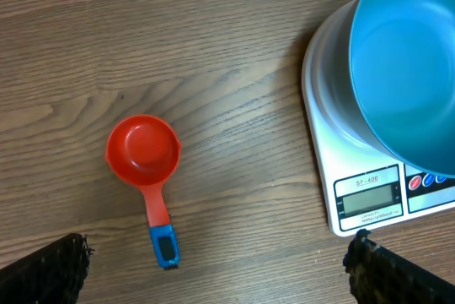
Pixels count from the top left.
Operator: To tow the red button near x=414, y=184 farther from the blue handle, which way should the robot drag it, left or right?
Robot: Right
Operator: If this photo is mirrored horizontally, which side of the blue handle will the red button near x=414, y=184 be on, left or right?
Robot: Left
